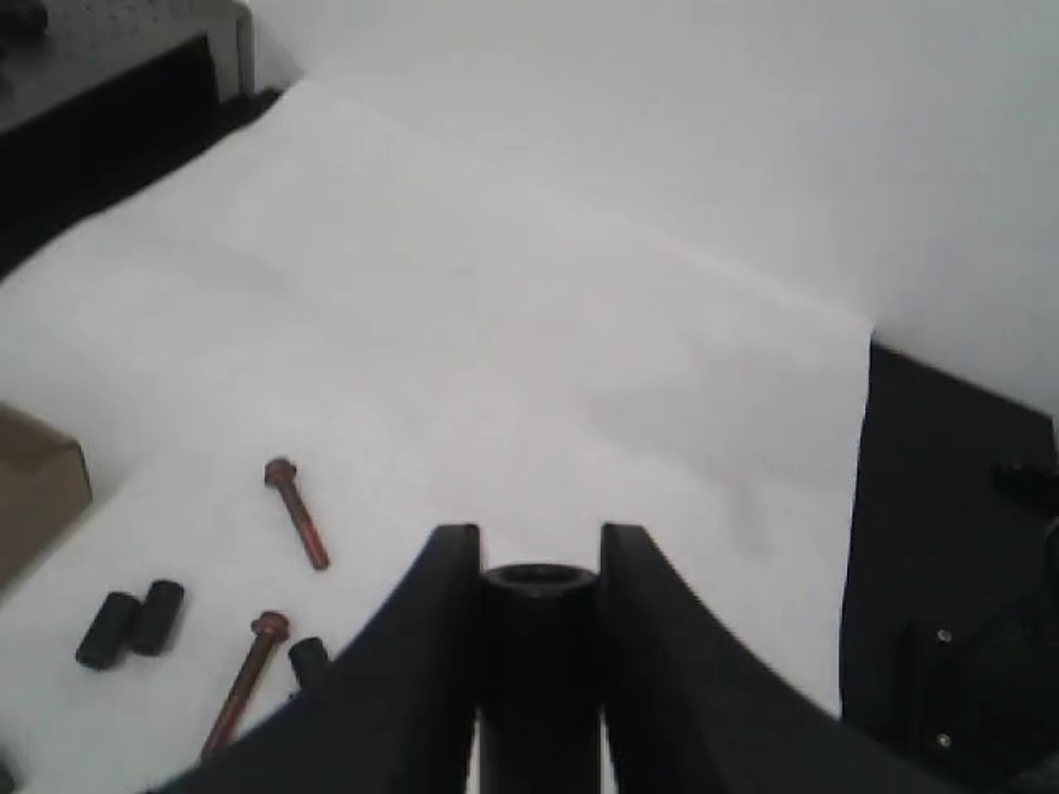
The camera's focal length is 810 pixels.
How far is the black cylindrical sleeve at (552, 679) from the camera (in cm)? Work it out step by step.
Physical size ≈ 1.6 cm
Endpoints: (482, 679), (599, 679)
Size in the image = 599 - 482 = 117 px
Depth = focal length · physical size / size in the image = 810 · 1.6 / 117 = 11.1 cm
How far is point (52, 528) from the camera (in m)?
0.438
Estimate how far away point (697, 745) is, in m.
0.066
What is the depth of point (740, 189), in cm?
69.6
